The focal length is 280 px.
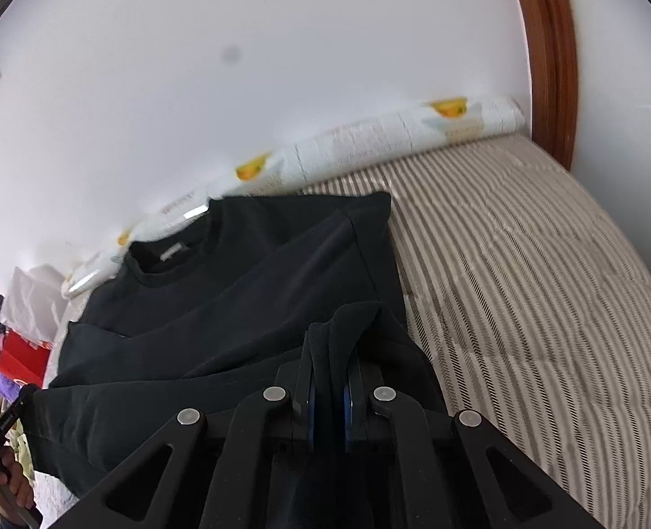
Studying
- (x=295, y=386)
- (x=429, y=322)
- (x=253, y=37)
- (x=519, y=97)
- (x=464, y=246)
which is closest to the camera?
(x=295, y=386)

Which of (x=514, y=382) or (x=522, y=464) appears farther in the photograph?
(x=514, y=382)

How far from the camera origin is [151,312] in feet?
0.85

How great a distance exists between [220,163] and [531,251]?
358mm

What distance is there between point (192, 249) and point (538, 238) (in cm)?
34.7

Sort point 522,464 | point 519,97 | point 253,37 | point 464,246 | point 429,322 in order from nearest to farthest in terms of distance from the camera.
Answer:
point 522,464 → point 429,322 → point 464,246 → point 253,37 → point 519,97

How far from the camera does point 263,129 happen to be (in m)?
0.31

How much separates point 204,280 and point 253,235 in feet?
0.22

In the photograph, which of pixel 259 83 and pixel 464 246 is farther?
pixel 259 83

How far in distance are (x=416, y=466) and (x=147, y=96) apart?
41.2cm

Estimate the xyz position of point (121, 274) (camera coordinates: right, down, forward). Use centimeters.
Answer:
(-28.4, 1.2, 31.1)

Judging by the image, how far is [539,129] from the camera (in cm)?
29.5

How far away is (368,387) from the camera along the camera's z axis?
0.08m

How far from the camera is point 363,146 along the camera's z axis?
0.28 meters

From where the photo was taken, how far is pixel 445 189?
0.795 feet

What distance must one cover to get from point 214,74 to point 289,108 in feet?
0.34

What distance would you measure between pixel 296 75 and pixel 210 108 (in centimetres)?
11.0

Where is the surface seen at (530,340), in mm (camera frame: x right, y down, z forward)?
(127, 47, 133)

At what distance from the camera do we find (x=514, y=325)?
0.470 feet

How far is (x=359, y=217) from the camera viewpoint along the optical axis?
0.679 feet

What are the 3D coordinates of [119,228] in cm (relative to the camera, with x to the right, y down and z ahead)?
(-35.3, -6.3, 37.7)

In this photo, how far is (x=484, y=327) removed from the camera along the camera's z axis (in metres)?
0.15

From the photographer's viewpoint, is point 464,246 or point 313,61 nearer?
point 464,246
